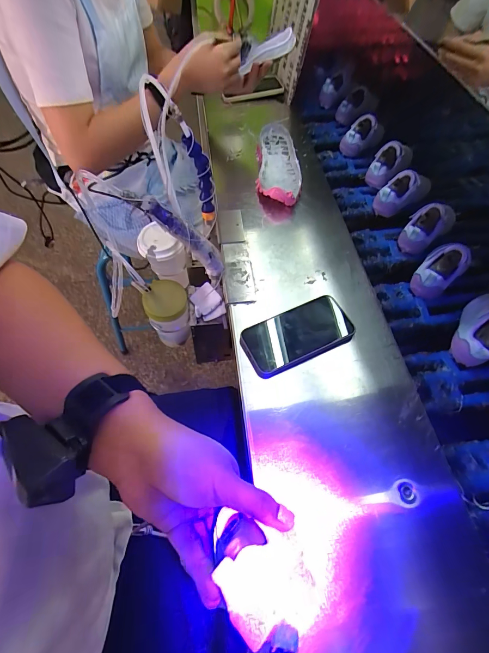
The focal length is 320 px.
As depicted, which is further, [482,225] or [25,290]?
[482,225]

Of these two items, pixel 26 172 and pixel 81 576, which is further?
pixel 26 172

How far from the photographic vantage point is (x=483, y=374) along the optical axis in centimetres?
50.8

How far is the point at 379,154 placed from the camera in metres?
0.719

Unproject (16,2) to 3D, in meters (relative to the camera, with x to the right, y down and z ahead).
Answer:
(-0.323, -0.458, 0.453)

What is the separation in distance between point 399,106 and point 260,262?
2.911 ft

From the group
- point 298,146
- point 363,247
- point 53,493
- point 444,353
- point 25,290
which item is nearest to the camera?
point 53,493

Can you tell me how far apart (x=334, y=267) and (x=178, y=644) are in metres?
0.585

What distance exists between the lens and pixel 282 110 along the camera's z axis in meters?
0.911

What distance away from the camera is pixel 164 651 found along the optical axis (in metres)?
0.403

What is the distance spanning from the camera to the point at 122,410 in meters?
0.231

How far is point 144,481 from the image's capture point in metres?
0.229

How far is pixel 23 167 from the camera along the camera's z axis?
0.796m

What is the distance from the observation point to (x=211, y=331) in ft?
1.888

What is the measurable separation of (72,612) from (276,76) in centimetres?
116.4

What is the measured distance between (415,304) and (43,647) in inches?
24.80

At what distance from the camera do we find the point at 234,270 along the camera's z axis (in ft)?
1.804

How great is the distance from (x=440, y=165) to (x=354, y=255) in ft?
1.519

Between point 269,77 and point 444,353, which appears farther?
point 269,77

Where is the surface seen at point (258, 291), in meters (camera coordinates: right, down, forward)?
(0.023, -0.058, 0.532)

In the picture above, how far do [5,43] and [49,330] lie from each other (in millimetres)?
586

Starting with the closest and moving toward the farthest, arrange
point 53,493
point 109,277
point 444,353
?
1. point 53,493
2. point 444,353
3. point 109,277

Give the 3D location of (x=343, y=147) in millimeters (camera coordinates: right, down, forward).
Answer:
(243, -440, 787)
